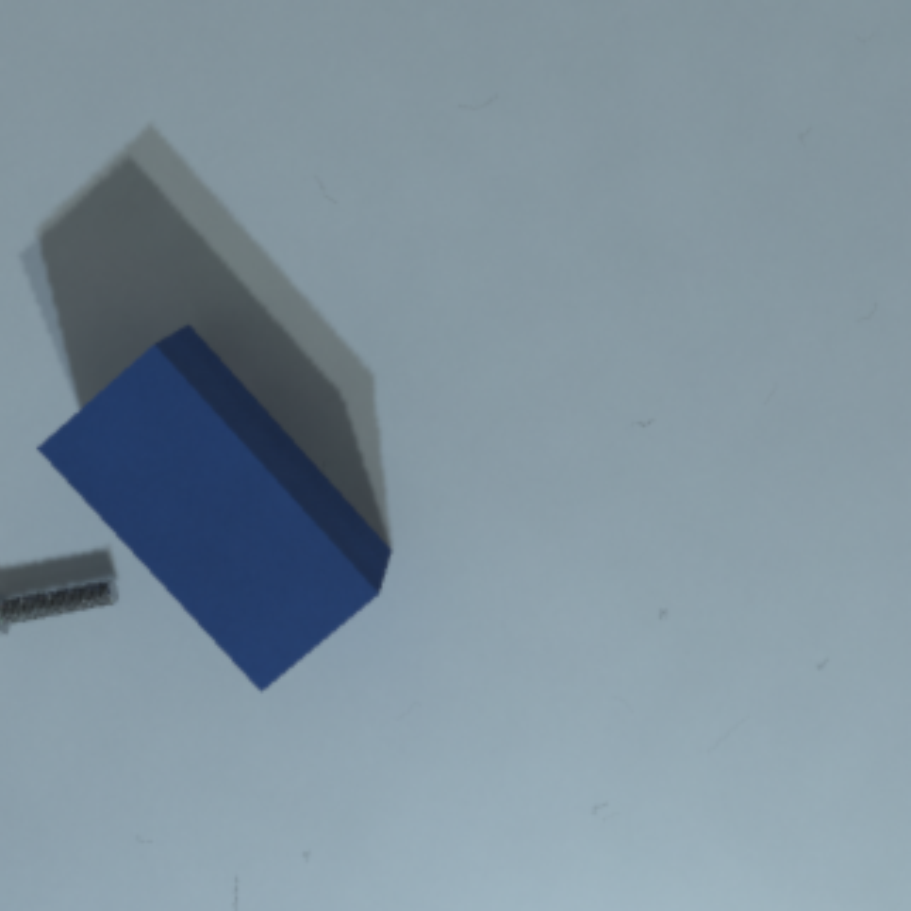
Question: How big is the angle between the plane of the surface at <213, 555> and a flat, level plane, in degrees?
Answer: 0°

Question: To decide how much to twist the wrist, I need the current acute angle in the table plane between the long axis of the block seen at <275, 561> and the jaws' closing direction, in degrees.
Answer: 48°

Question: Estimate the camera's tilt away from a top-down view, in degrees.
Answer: 13°

